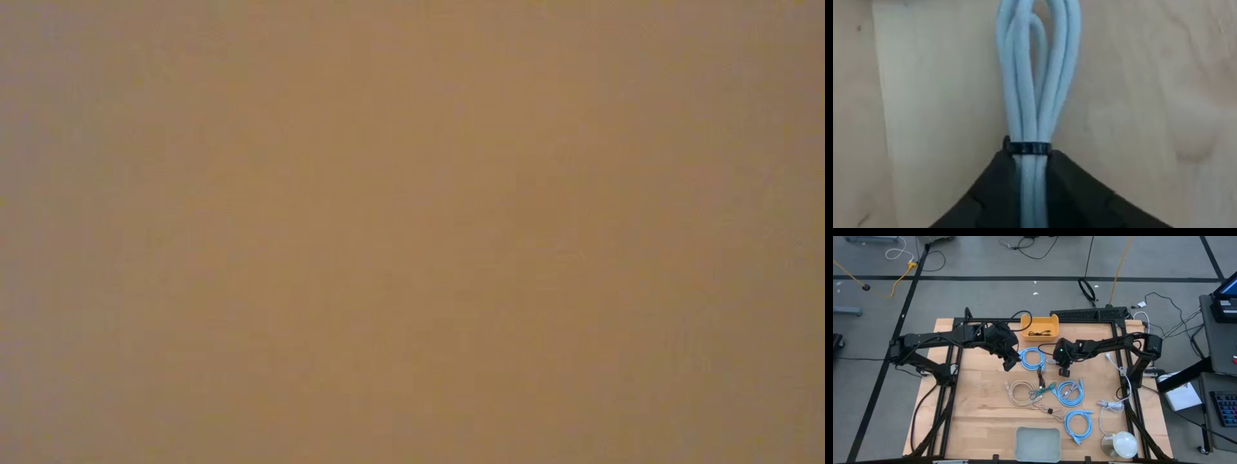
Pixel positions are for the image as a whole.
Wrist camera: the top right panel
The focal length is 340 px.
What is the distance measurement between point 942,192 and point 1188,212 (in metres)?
0.081

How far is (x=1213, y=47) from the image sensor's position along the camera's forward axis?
0.125 m

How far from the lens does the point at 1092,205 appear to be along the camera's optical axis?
0.071m

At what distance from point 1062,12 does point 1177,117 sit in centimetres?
5.4

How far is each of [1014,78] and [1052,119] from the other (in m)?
0.016

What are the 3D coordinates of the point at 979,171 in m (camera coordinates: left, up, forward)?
(0.019, -0.019, 0.111)

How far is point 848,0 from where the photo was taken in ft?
0.359

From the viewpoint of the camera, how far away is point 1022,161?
94mm

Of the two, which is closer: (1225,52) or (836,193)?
(836,193)

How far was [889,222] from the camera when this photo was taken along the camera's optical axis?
0.347ft

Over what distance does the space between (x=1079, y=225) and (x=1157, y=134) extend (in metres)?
0.063

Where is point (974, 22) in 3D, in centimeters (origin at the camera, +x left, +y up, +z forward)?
(2.1, 3.1, 11.5)

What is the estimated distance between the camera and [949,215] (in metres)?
0.064

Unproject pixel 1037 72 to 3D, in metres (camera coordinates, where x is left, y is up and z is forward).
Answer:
(0.000, 0.013, 0.105)

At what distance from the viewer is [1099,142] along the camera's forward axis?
0.117 m

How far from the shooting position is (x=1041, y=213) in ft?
0.299

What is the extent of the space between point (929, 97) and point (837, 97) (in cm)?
3.1

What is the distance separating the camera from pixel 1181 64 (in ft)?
0.403

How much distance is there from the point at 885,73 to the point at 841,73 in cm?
1.5
